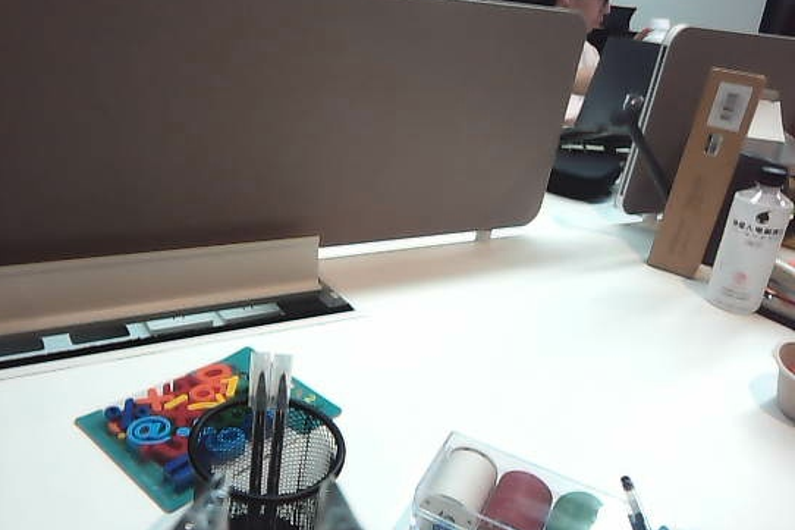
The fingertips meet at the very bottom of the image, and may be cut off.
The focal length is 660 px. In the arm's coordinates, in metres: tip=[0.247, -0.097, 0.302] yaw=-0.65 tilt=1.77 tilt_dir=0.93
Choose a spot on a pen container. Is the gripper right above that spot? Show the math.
Pen container: pixel (269, 461)
Where the gripper would land: below the image
Error right in the image: about -0.026 m
Error up in the image: about 0.270 m
Image right, in the arm's axes = (cos(yaw), sin(yaw)) = (cos(-0.65), sin(-0.65)) = (0.796, -0.605)
Image up, in the arm's axes = (-sin(yaw), cos(yaw)) = (0.605, 0.796)
Move = error right * image right + error up * image up = -0.026 * (0.796, -0.605) + 0.270 * (0.605, 0.796) = (0.143, 0.231) m
Goal = tip + move = (0.247, -0.097) + (0.143, 0.231) = (0.390, 0.134) m
Distance to move = sqrt(0.143^2 + 0.231^2) = 0.272 m
Lined up (within 0.02 m)? 0.272 >= 0.02, so no
